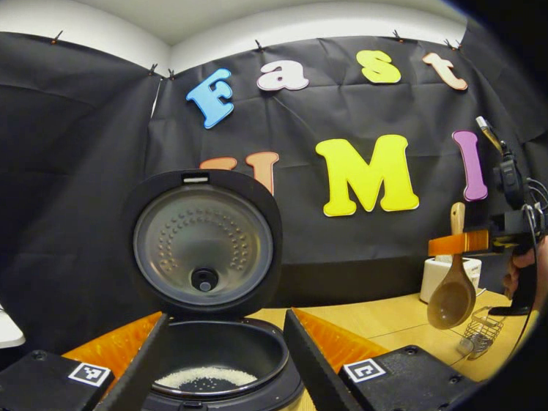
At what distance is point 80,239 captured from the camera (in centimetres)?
60.9

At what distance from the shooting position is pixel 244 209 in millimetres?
291

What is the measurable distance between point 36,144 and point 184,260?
742 millimetres

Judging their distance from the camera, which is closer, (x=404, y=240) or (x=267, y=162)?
(x=404, y=240)

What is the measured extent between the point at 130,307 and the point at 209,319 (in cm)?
75.0

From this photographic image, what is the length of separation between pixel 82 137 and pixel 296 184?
829mm

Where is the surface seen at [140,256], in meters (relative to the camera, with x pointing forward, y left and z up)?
(0.276, 0.183, -0.080)

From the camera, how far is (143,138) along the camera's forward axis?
92.6cm

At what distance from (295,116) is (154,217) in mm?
699

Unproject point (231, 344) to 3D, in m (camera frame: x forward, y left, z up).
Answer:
(0.267, 0.050, -0.221)

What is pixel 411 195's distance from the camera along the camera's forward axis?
656mm

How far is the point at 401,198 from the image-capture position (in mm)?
665

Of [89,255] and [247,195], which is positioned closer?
[247,195]

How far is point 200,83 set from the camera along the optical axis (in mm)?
949

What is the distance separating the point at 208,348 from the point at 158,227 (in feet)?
0.704

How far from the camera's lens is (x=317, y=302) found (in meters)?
0.706

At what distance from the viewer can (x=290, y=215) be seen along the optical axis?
0.763 m

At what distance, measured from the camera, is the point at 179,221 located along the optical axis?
28.7 centimetres

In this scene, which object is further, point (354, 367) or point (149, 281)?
point (149, 281)

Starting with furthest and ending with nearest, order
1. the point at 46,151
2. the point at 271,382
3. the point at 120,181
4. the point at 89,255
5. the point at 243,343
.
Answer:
the point at 120,181
the point at 89,255
the point at 46,151
the point at 243,343
the point at 271,382

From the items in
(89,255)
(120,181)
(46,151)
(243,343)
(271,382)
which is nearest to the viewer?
(271,382)

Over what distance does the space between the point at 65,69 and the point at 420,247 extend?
146.6 cm

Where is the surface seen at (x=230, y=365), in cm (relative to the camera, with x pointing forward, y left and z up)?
(25.7, 4.9, -26.1)
